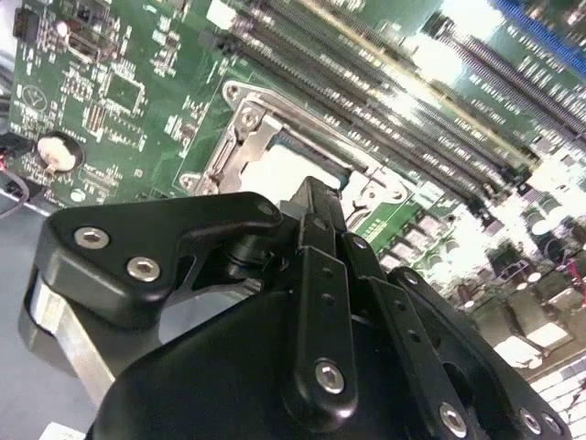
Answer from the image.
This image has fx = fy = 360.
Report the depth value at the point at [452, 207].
Approx. 7 inches.
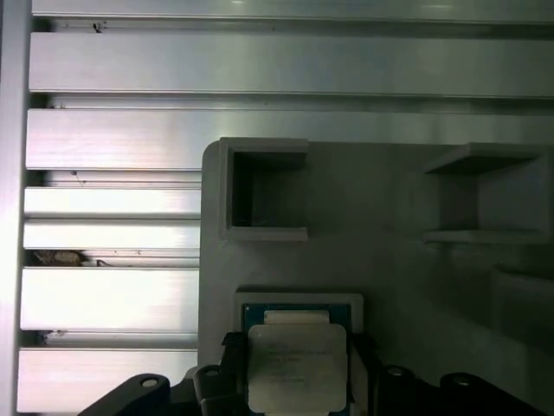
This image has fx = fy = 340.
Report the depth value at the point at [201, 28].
Approx. 7 inches.
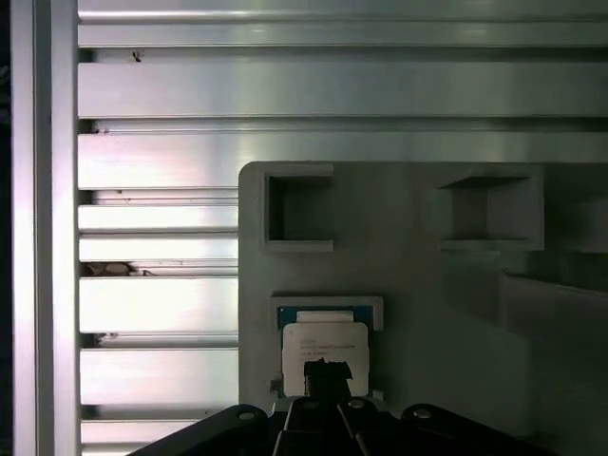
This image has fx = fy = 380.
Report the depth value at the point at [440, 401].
Approx. 8 inches.
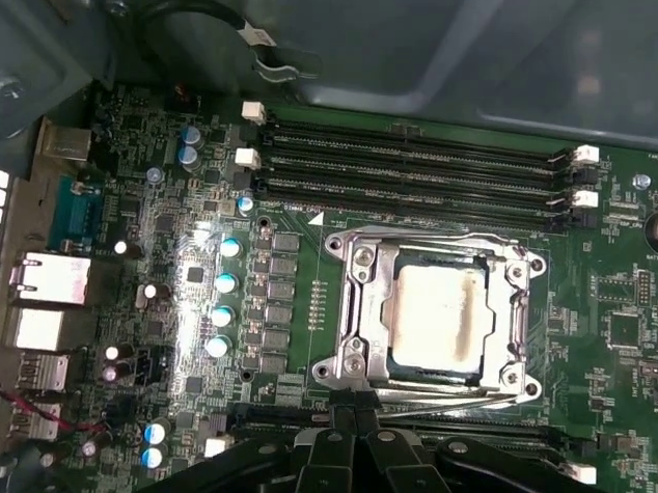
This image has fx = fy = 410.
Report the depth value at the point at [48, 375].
Approx. 6 inches.
